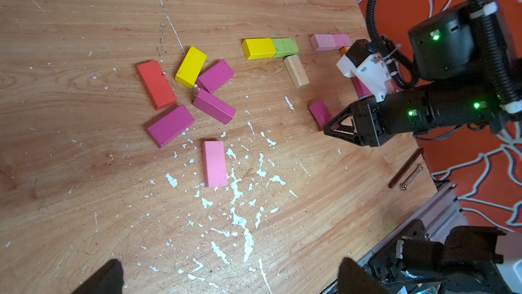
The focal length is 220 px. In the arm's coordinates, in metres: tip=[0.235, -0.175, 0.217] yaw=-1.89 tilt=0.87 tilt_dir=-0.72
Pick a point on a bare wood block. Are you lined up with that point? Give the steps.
Bare wood block: pixel (296, 71)
Spot straight below the gripper: (162, 239)
Offset right in the image ≈ 0.224 m
Offset up in the image ≈ 0.277 m
Image right, in the arm's axes = (cos(yaw), sin(yaw)) = (cos(-1.89), sin(-1.89)) = (-0.314, -0.949)
Image up, in the arm's axes = (-sin(yaw), cos(yaw)) = (0.949, -0.314)
Move = offset right × image right + offset up × image up = 0.224 × (-0.314, -0.949) + 0.277 × (0.949, -0.314) = (0.193, -0.300) m
New position = tip + move = (0.235, -0.175) + (0.193, -0.300) = (0.428, -0.475) m
Distance to move = √(0.193² + (-0.300)²) = 0.357 m
Lined up (within 0.02 m)? 0.357 ≥ 0.02, so no
